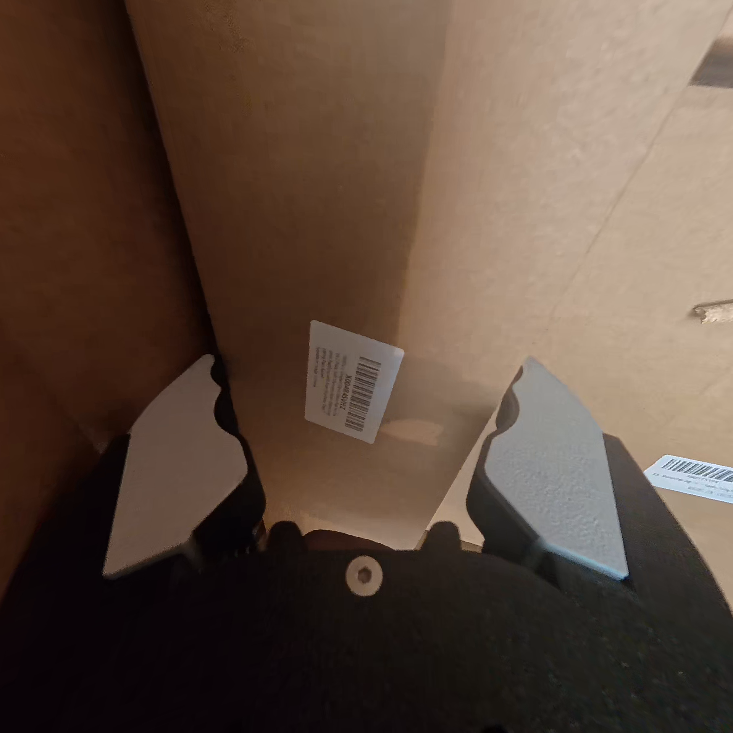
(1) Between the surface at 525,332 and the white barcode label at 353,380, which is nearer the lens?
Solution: The surface at 525,332
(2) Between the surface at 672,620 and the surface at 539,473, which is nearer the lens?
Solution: The surface at 672,620
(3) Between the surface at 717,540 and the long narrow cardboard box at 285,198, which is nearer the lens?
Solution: The long narrow cardboard box at 285,198
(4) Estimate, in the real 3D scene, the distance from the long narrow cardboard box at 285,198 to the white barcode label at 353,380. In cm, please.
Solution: 5.8 centimeters
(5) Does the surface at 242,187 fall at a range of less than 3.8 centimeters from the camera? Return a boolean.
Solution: False
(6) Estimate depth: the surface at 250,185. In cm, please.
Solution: 7.5 centimeters
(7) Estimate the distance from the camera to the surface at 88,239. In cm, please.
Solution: 7.5 centimeters
